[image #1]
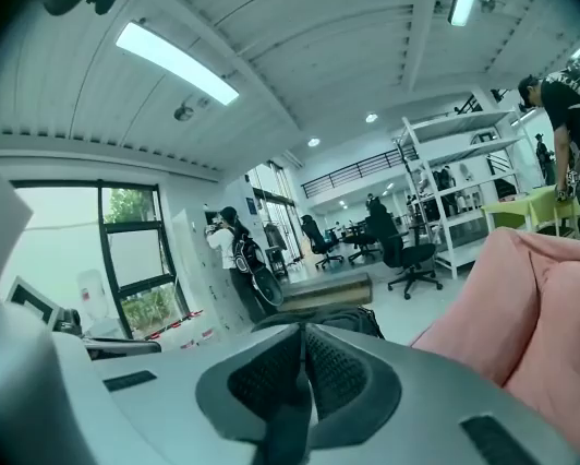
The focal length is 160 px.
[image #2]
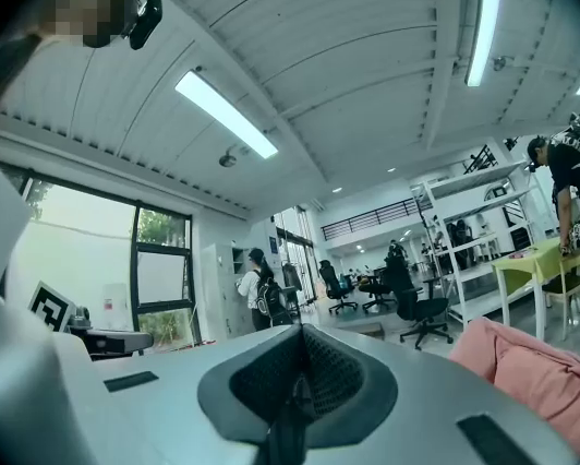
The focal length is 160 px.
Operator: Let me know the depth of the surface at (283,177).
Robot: About 2.86 m
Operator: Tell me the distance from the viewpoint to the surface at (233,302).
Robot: About 2.20 m
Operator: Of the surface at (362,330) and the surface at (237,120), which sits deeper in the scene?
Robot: The surface at (362,330)
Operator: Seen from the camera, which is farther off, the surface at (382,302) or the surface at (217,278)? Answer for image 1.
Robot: The surface at (217,278)
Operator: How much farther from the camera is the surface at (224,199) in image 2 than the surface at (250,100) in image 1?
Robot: 1.31 m
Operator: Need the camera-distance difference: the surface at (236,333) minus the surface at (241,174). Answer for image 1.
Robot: About -1.21 m
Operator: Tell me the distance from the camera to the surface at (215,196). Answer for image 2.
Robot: About 3.02 m
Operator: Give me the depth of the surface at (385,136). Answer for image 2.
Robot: About 2.18 m
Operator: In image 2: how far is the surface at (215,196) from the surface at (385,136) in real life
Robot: About 3.13 m
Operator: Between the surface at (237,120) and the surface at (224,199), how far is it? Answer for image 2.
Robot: About 2.02 m
